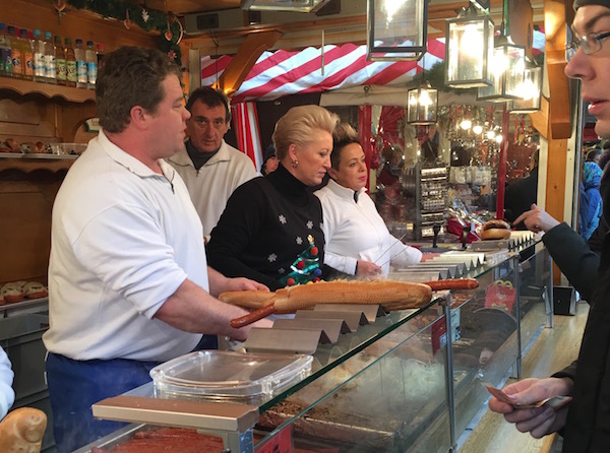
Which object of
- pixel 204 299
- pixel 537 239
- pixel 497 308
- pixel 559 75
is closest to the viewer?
pixel 204 299

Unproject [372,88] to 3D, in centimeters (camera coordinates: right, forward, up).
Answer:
(97, 911, 198)

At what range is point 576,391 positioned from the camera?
131 cm

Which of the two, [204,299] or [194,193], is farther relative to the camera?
[194,193]

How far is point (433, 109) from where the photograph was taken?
23.4 ft

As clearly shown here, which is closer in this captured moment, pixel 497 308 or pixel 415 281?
pixel 415 281

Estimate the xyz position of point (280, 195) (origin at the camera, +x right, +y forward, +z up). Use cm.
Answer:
(-12, 310, 15)

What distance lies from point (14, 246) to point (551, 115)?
536 cm

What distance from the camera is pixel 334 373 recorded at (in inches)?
56.4

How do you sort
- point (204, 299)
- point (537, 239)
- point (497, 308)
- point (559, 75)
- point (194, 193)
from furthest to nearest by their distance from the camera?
1. point (559, 75)
2. point (537, 239)
3. point (194, 193)
4. point (497, 308)
5. point (204, 299)

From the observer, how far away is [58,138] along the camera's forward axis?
5.11 meters

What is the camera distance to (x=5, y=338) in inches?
154

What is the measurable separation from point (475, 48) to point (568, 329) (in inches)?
101

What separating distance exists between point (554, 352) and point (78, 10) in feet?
14.3

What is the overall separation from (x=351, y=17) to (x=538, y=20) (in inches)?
81.7

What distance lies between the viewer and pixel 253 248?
9.83 ft

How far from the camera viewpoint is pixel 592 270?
7.74 feet

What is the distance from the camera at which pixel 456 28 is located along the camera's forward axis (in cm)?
328

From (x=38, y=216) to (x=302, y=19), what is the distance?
3065 millimetres

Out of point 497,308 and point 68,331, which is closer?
point 68,331

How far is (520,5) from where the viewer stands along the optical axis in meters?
4.13

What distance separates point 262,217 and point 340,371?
159 cm

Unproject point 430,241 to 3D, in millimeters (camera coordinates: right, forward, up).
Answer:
(1506, 7621, -177)
